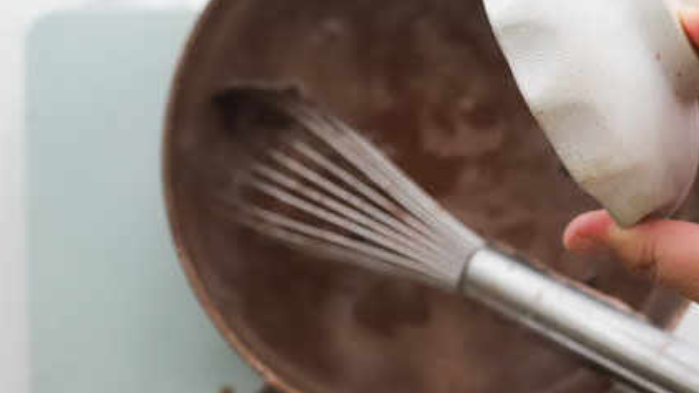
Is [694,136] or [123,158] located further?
[123,158]

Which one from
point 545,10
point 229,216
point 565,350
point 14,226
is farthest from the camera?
point 14,226

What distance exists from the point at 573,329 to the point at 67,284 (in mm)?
297

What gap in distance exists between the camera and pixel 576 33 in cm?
33

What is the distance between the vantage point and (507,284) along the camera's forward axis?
0.48 metres

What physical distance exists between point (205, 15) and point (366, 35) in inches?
4.5

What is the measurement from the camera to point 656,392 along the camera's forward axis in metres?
0.43

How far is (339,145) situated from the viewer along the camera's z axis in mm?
562

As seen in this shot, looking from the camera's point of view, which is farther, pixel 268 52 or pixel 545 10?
pixel 268 52

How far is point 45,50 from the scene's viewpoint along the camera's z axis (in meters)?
0.59

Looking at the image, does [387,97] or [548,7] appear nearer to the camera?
[548,7]

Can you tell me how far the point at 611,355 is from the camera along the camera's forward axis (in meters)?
0.44

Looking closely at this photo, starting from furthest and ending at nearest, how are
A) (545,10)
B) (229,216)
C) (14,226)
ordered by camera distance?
(14,226), (229,216), (545,10)

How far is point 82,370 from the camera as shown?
58 centimetres

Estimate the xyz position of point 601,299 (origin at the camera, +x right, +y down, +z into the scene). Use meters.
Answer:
(0.12, 0.05, 0.47)

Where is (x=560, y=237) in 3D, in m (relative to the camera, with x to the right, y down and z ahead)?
(0.12, 0.02, 0.56)

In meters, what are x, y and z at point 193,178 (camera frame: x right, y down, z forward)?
(-0.09, -0.01, 0.55)

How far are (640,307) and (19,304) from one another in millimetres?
397

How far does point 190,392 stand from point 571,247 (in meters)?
0.27

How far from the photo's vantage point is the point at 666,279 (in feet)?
1.19

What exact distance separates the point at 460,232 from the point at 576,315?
83mm

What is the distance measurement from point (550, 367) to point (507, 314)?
7 cm

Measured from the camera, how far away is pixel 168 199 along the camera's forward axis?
504mm
